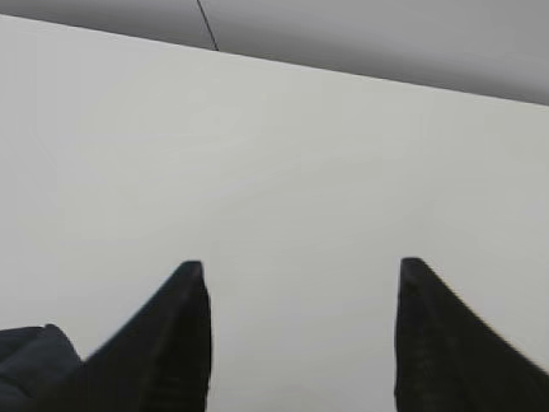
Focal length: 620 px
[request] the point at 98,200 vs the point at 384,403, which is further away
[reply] the point at 98,200
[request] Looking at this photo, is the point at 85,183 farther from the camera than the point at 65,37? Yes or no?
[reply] no
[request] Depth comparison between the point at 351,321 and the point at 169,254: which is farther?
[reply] the point at 169,254
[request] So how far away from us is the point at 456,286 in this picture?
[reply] 0.367 m
